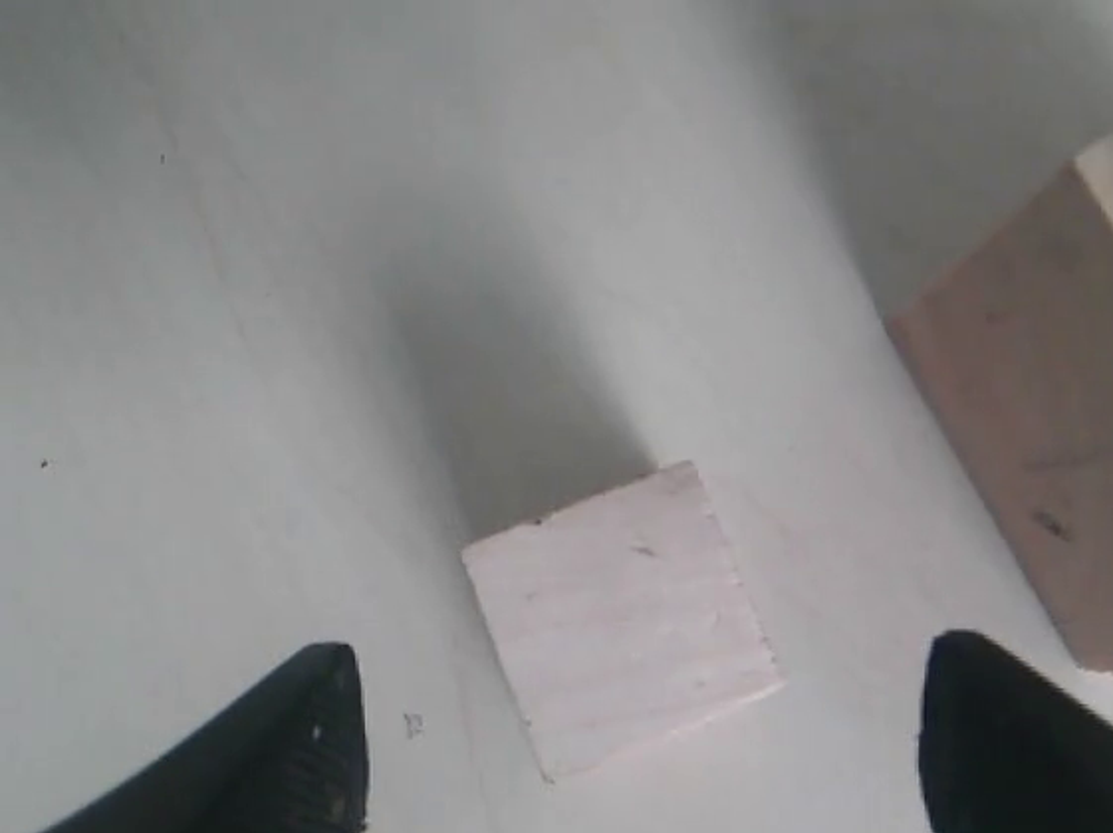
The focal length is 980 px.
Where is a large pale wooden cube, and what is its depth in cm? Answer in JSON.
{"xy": [623, 625], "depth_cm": 15.5}
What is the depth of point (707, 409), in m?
0.203
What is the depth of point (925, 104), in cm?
21.6
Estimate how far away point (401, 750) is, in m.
0.190
